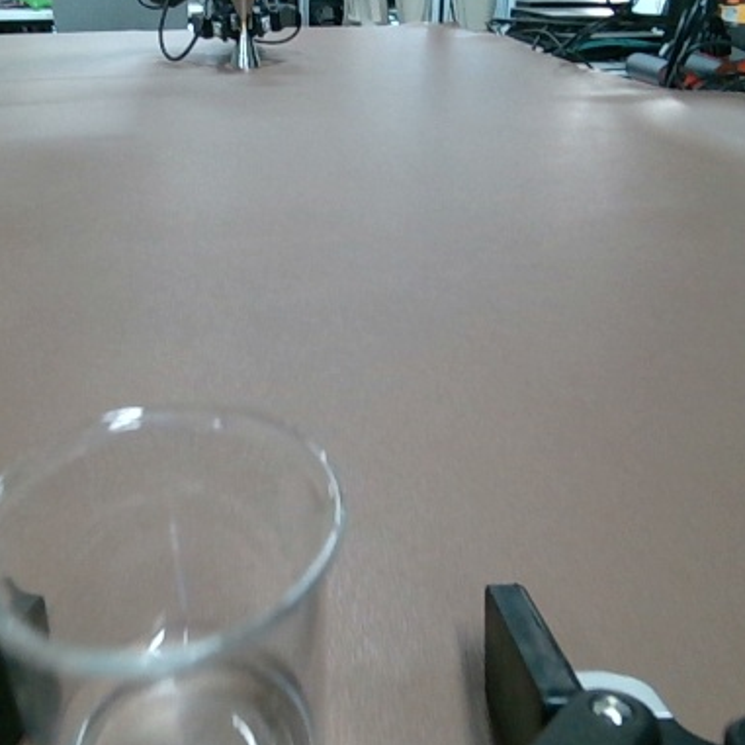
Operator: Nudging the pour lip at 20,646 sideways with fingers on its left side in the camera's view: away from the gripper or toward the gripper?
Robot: toward the gripper
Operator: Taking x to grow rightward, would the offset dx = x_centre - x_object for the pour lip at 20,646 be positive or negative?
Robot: positive
